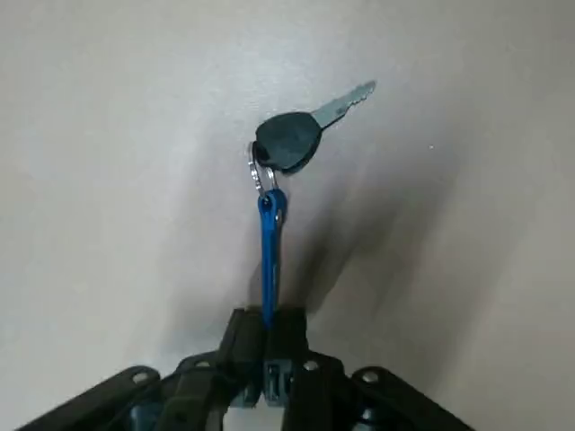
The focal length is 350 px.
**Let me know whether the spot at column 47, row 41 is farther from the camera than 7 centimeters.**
yes

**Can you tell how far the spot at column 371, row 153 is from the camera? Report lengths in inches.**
Estimated at 6.6 inches.

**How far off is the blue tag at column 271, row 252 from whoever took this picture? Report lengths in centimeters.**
It's about 16.2 centimeters away.

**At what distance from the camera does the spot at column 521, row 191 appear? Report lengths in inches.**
The spot at column 521, row 191 sits about 6.7 inches away.

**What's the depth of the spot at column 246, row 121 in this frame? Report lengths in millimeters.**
Approximately 167 millimeters.

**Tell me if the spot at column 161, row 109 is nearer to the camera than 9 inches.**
yes

